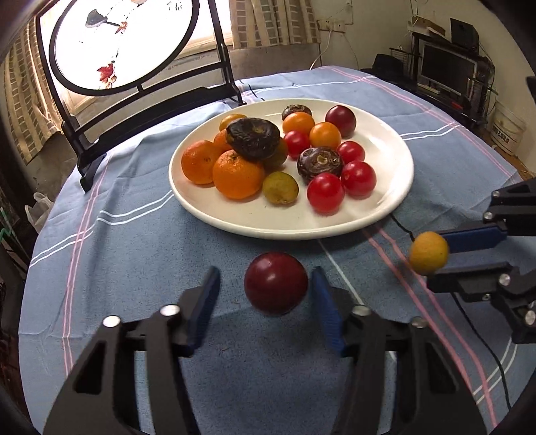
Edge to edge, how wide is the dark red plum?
For the dark red plum, the width is 3.6 centimetres.
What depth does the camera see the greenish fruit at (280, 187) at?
The range from the camera to the greenish fruit at (280, 187) is 15.9 centimetres.
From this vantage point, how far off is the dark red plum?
The camera's distance to the dark red plum comes out to 10.6 centimetres.
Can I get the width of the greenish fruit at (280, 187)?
The width of the greenish fruit at (280, 187) is 3.0 centimetres.
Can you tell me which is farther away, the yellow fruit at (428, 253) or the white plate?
As for the yellow fruit at (428, 253) and the white plate, the farther away is the white plate.
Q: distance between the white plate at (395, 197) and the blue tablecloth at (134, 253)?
In the real scene, the white plate and the blue tablecloth are separated by 22.9 centimetres, point to point.
